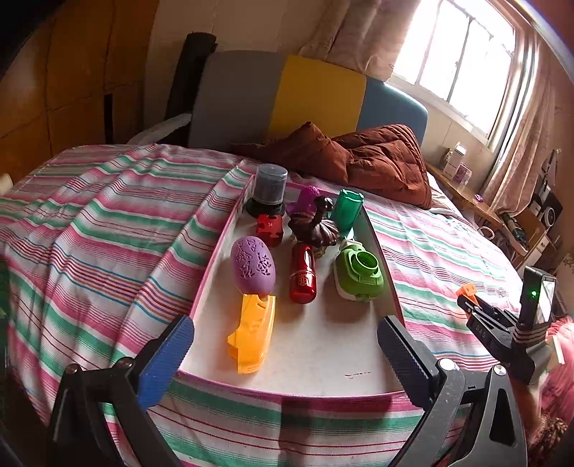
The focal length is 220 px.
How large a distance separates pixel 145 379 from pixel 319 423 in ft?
0.462

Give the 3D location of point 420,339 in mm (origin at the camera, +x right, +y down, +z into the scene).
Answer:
(164, 106, 213)

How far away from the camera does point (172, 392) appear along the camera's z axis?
128mm

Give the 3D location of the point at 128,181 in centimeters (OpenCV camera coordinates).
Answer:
(-29.1, -13.0, 32.0)

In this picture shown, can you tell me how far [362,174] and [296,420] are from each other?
0.463 m

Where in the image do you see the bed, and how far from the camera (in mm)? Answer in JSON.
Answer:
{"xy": [107, 230], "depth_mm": 232}

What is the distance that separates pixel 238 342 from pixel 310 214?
0.577 feet

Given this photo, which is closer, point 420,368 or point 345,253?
point 420,368

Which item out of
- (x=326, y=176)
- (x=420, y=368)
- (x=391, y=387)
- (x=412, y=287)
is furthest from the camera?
(x=326, y=176)

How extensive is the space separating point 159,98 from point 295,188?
1315 mm

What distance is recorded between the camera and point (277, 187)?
28.4 centimetres

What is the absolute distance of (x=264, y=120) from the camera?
851mm

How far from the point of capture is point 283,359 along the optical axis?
171 millimetres

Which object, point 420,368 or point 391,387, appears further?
point 391,387

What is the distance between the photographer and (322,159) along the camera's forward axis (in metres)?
0.421

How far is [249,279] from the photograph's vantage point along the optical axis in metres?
0.192

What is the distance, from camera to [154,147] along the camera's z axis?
1.398 feet

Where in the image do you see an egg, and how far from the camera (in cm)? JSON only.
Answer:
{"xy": [252, 265], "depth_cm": 20.1}

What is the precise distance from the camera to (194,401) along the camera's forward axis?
0.129 meters

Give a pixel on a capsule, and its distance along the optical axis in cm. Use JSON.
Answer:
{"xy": [302, 274], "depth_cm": 21.4}
